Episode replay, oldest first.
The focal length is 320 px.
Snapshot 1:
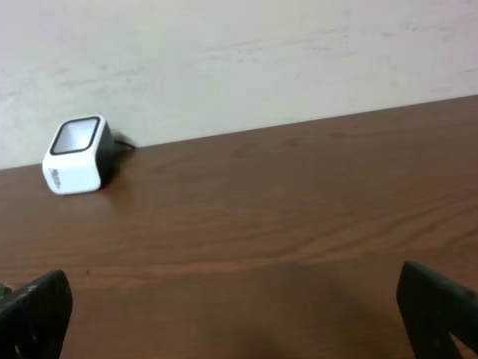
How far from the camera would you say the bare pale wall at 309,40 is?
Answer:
~53.1 cm.
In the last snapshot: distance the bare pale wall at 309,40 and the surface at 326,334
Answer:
~44.9 cm.
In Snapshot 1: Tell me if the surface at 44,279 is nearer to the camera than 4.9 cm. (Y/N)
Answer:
N.
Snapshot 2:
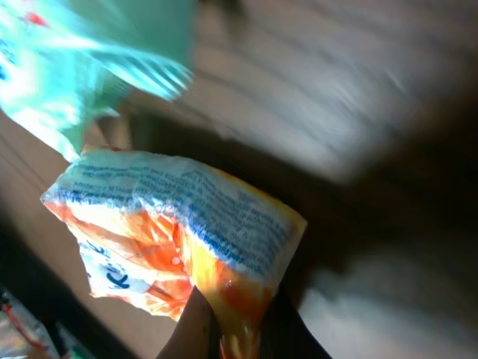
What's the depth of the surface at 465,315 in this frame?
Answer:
~6.8 cm.
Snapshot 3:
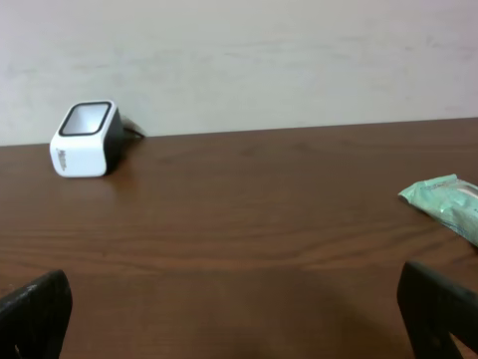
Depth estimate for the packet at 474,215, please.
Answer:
~32.4 cm.
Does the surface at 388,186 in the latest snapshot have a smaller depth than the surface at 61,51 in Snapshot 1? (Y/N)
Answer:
Y.
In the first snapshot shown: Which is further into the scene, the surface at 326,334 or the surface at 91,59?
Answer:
The surface at 91,59.
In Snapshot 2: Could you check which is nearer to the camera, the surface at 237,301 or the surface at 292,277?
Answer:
The surface at 237,301.
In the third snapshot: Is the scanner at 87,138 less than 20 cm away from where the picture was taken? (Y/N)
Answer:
N.
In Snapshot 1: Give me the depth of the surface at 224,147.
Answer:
~55.7 cm.
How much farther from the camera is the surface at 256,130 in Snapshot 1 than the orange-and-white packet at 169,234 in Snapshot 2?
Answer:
51.5 cm.
